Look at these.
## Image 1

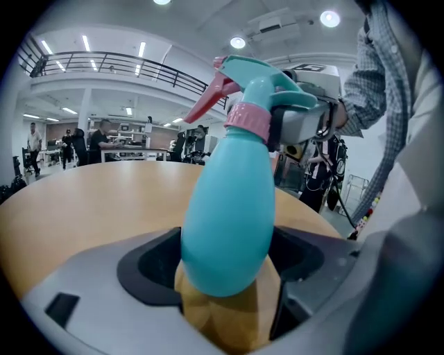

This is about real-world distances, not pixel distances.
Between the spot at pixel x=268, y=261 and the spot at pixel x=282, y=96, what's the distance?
18.1 cm
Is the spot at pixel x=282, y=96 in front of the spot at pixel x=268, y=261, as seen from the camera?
Yes
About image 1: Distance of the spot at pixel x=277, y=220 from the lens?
20.4 cm
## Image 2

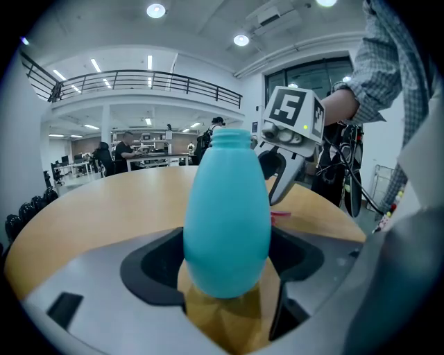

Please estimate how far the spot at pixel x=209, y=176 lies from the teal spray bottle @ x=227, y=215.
3.0 cm
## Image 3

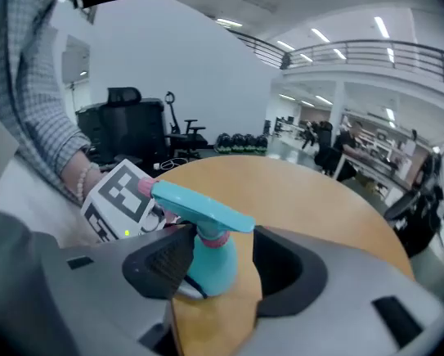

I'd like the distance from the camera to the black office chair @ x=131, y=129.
110.3 cm
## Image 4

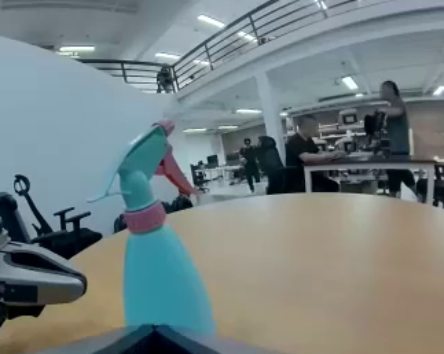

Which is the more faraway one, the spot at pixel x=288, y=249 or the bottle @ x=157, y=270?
The spot at pixel x=288, y=249
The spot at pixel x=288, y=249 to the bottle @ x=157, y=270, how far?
28.9 cm
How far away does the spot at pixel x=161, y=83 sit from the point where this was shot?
480.1 cm
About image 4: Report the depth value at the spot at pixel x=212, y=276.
28.0 cm
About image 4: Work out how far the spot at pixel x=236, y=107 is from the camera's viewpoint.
581.0 cm
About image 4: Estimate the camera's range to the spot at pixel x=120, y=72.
425.8 cm
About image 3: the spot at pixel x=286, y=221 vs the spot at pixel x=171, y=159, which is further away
The spot at pixel x=171, y=159
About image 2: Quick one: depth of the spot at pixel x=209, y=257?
6.8 cm
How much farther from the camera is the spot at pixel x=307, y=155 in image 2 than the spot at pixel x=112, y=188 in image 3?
2.1 cm
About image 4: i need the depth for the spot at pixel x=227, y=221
56.1 cm
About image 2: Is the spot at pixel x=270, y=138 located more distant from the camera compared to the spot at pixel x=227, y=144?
Yes
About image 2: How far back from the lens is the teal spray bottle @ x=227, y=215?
6.8 cm
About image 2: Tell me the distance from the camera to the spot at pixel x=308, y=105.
9.8 cm
